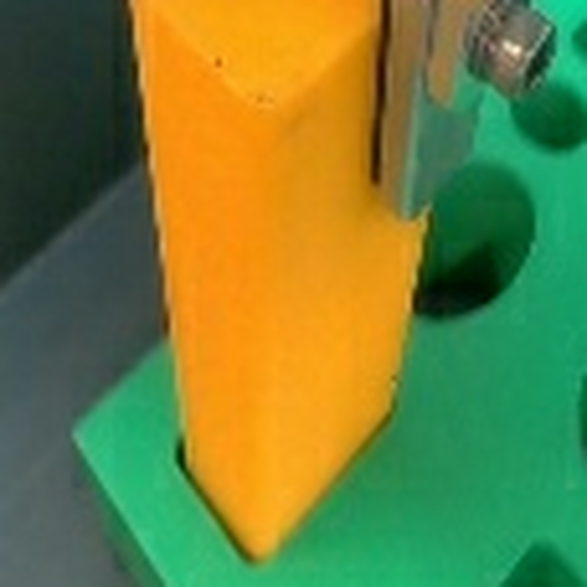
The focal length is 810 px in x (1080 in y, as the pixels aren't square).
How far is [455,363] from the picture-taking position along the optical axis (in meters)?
0.222

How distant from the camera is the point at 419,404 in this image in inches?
8.50

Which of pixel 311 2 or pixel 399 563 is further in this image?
pixel 399 563

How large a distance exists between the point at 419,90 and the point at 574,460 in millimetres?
118

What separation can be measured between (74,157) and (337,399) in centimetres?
15.8

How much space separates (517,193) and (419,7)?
153 mm

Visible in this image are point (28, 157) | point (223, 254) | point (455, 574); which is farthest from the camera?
point (28, 157)

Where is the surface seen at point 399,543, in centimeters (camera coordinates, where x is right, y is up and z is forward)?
(2.6, -4.6, 19.9)

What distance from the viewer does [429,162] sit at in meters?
0.131

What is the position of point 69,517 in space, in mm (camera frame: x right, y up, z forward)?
(-70, -52, 254)

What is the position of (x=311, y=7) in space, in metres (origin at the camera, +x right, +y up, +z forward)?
(0.003, 0.032, 0.118)

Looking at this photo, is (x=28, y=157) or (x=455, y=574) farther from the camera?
(x=28, y=157)

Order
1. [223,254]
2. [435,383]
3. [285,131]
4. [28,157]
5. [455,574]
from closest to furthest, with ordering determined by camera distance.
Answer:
1. [285,131]
2. [223,254]
3. [455,574]
4. [435,383]
5. [28,157]

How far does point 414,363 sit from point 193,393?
0.228 ft

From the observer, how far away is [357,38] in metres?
0.116

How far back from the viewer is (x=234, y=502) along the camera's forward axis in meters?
0.192

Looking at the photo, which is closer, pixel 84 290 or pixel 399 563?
pixel 399 563

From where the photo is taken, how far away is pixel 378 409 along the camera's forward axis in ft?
0.666

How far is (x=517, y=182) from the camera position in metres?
0.252

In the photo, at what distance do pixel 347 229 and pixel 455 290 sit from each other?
0.522ft

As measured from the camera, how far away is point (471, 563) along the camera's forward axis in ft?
0.647

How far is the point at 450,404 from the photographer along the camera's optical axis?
0.709ft

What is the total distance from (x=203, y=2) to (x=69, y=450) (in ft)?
0.563
